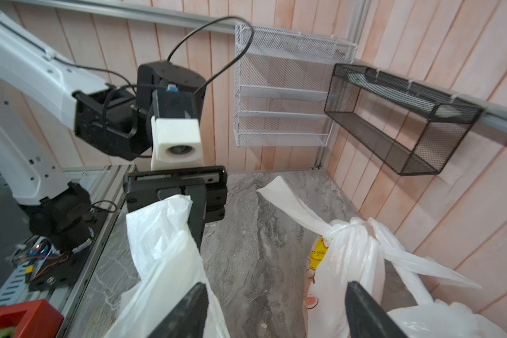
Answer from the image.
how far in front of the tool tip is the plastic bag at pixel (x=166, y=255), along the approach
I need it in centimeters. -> 5.3
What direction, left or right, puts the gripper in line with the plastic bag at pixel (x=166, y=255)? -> left
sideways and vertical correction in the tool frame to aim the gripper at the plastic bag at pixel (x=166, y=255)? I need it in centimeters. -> left: 8.8; down: 3.3
